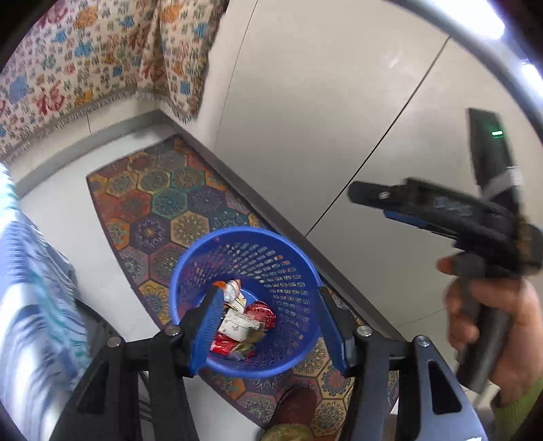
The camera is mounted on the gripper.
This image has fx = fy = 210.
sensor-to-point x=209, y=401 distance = 38 centimeters
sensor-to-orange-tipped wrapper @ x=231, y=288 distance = 49 centimeters
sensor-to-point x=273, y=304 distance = 50 centimeters
